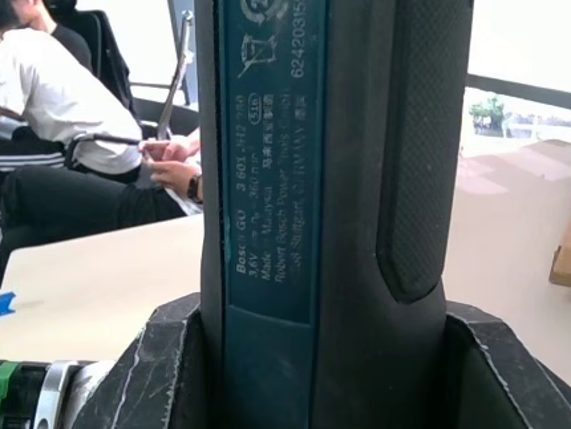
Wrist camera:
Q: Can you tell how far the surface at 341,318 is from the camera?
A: 0.065 metres
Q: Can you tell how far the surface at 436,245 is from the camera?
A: 0.067 metres
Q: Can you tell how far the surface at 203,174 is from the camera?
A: 0.069 metres
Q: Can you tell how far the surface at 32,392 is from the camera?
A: 0.237 metres
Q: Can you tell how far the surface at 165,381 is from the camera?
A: 0.063 metres
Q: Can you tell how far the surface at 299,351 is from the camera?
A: 0.067 metres
